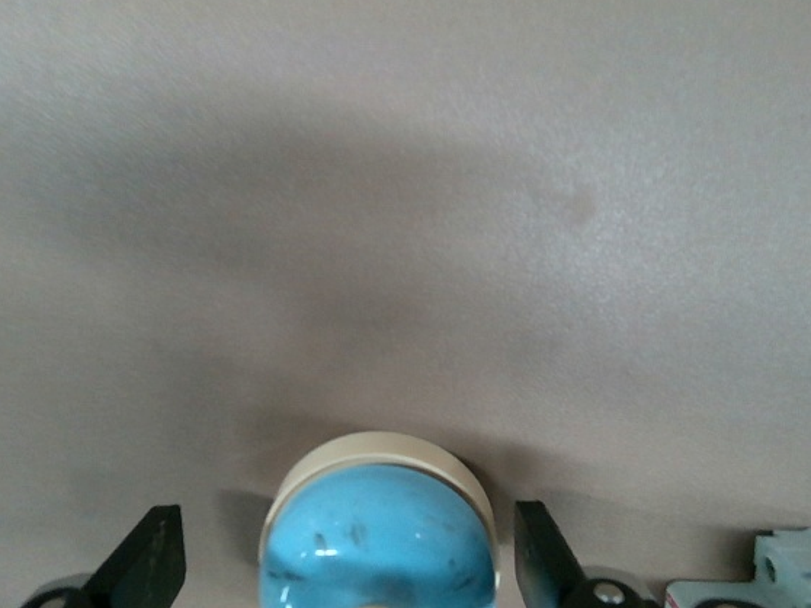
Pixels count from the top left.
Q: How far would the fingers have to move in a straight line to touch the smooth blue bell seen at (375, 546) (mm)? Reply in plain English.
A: Straight-line range from the fingertips to the smooth blue bell seen at (375, 546): 42 millimeters.
